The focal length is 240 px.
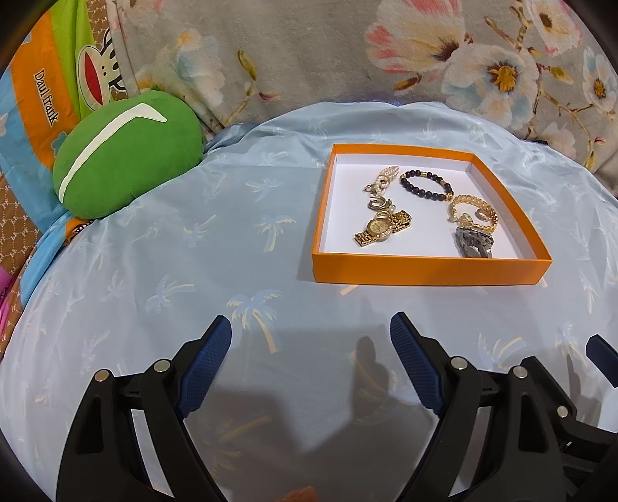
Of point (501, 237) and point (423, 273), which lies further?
point (501, 237)

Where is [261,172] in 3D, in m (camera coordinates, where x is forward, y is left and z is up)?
(0.311, 0.066, 0.108)

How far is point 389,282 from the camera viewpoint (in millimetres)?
163

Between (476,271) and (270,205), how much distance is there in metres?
0.211

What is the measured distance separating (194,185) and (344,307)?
27.8 cm

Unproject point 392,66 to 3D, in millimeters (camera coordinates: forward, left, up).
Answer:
(297, -142, 313)

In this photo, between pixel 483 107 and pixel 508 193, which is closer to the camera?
pixel 508 193

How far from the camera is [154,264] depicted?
0.208 metres

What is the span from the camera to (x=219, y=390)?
0.393 ft

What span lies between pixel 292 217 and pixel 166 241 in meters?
0.146

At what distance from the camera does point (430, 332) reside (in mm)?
134

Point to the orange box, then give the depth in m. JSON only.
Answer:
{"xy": [425, 272], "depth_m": 0.151}

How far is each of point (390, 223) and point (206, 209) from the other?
0.209 meters

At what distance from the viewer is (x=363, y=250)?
0.196 metres

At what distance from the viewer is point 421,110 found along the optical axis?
0.289 metres

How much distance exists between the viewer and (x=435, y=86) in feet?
0.999

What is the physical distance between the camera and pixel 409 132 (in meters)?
0.312

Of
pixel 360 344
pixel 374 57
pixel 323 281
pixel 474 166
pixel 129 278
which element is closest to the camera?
pixel 360 344
